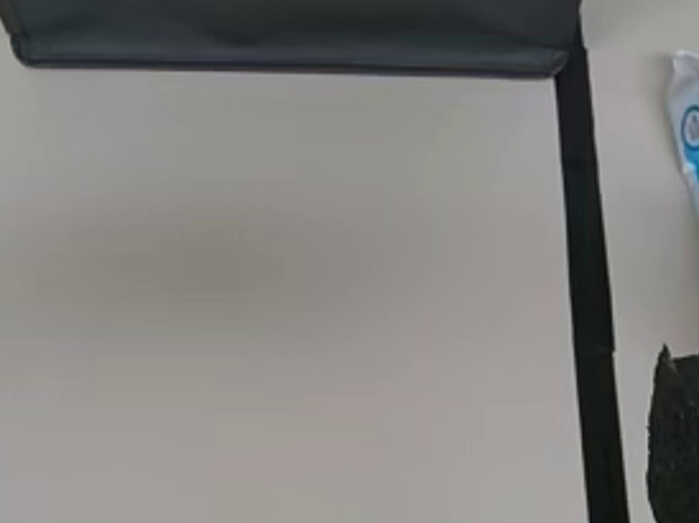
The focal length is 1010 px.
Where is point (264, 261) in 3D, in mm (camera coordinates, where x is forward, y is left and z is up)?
(489, 41, 0)

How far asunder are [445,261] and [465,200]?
1.42 inches

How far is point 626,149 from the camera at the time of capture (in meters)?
0.52

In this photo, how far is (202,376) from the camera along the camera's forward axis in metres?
0.46

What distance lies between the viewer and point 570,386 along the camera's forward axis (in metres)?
0.46

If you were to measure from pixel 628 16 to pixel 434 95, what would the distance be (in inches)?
4.82

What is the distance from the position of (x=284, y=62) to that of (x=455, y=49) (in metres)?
0.09

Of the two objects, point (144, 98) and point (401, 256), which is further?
point (144, 98)

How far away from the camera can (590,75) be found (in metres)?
0.54

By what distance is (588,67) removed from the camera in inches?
21.37

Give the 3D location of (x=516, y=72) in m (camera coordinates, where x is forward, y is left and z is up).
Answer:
(0.535, -0.089, 0.100)

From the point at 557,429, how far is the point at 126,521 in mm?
195

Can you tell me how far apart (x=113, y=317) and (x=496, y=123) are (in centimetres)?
21.7

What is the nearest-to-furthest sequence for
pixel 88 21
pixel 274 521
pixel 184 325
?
pixel 274 521
pixel 184 325
pixel 88 21

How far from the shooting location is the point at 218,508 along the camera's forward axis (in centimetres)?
43.3

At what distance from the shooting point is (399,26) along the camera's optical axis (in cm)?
51.7

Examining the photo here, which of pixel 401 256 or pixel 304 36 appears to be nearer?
pixel 401 256

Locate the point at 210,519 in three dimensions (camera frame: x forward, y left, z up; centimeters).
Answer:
(43.1, 6.0, -11.2)

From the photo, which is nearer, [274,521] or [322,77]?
[274,521]

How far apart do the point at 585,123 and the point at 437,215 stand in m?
0.10

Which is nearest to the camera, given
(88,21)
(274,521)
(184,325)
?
(274,521)

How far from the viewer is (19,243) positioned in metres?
0.49

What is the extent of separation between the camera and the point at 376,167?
20.23 inches
